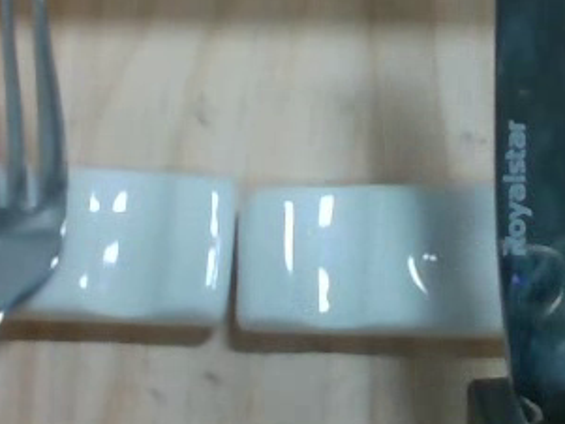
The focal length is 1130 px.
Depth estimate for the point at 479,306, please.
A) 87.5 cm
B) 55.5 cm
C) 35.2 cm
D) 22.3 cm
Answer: D)
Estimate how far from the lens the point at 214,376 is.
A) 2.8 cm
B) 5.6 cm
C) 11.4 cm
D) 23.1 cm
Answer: D)
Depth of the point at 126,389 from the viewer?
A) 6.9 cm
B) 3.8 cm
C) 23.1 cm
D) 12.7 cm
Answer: C)
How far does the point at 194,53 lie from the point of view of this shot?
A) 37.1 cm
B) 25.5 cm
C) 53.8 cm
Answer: B)
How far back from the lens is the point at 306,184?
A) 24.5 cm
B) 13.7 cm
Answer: A)
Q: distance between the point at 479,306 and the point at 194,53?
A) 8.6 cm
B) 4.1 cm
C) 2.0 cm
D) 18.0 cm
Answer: A)
